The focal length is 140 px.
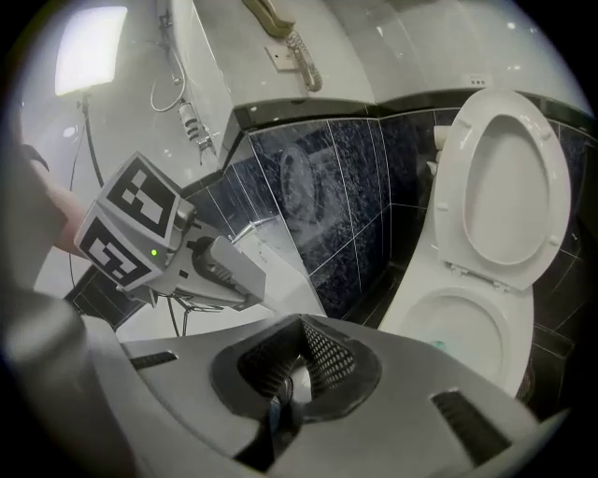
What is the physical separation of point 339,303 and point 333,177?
1.700 ft

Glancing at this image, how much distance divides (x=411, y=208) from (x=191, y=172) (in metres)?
1.23

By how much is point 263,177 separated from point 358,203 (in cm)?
34.8

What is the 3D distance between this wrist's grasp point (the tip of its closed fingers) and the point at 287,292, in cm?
37.3

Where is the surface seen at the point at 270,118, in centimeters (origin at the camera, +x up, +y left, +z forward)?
(26.1, 6.2, 23.9)

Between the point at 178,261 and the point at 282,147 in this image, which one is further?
the point at 282,147

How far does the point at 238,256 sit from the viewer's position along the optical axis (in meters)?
0.18

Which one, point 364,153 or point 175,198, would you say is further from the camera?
point 364,153

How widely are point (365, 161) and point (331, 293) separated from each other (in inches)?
20.26

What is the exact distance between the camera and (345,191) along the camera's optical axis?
42.0 centimetres

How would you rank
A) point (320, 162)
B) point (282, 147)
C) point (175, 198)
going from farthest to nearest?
point (320, 162)
point (282, 147)
point (175, 198)

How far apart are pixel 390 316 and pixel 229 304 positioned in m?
0.34

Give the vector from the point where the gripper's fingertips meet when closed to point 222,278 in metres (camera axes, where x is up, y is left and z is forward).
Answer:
(0.009, 0.086, 0.050)

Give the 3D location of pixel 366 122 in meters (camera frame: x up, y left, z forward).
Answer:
(0.436, -0.244, 0.398)

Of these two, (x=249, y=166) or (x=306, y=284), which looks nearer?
(x=249, y=166)

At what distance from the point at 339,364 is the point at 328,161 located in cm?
41.2

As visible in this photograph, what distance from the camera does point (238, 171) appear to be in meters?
0.40

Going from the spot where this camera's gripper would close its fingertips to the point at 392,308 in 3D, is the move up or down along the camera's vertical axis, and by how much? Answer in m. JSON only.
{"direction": "down", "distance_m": 0.108}

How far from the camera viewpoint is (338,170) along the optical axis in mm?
383

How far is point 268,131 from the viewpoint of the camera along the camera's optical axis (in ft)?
0.81

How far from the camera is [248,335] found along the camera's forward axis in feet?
0.22

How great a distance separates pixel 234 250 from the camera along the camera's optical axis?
17.4 cm

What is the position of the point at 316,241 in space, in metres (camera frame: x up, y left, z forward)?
(0.002, -0.048, 0.407)

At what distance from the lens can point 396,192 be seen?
57.8 cm

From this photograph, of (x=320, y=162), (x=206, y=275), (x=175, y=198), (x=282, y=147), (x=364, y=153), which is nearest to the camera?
(x=175, y=198)

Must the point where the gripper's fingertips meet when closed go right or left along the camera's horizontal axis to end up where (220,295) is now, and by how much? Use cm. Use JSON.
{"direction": "left", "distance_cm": 8.7}

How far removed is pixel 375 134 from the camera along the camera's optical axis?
43.8cm
